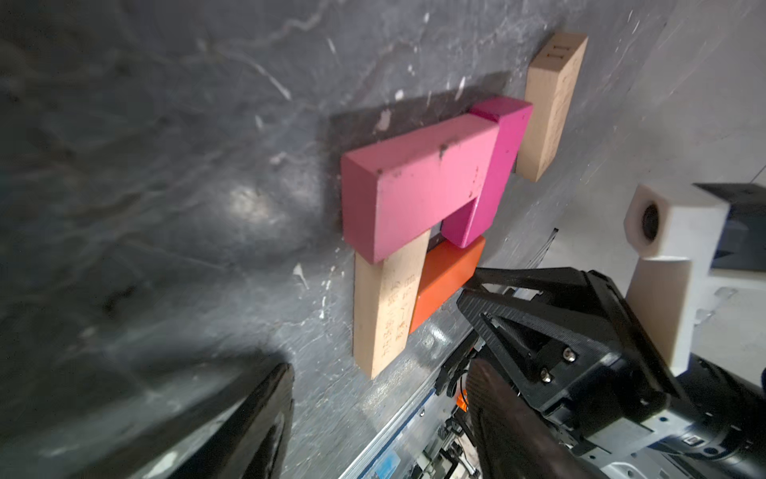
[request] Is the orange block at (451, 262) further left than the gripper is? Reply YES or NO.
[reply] NO
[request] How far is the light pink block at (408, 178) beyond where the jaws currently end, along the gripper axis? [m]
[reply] That'd be 0.007m.
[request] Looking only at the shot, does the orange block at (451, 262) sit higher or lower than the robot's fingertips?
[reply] The orange block at (451, 262) is higher in the shot.
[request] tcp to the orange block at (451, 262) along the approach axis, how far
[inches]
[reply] 1.9in along the approach axis.
